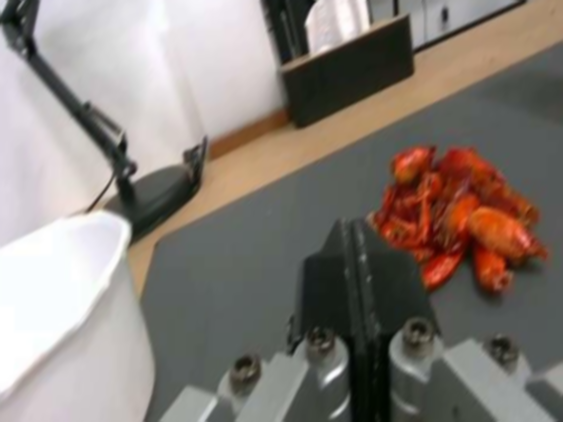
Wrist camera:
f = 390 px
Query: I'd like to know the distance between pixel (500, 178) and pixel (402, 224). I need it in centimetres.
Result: approx. 8.8 centimetres
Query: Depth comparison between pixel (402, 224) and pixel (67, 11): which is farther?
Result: pixel (67, 11)
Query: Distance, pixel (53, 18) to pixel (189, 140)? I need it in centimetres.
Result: approx. 25.6 centimetres
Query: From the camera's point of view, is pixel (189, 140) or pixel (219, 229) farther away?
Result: pixel (189, 140)
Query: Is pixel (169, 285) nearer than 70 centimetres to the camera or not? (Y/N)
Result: Y
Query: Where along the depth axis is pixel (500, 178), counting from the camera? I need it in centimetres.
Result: approx. 30.3 centimetres
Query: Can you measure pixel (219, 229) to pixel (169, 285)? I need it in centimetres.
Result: approx. 8.2 centimetres
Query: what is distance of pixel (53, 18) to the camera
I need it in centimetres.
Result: approx. 66.7 centimetres
